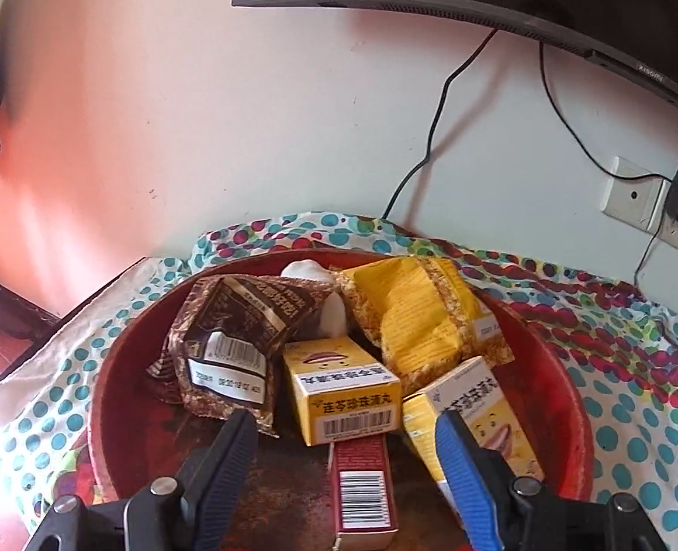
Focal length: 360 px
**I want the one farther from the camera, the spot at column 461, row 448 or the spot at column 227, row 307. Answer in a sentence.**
The spot at column 227, row 307 is farther.

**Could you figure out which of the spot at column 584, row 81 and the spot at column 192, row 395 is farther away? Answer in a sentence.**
The spot at column 584, row 81 is further away.

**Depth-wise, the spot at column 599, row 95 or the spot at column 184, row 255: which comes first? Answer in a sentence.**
It looks like the spot at column 599, row 95 is nearer.

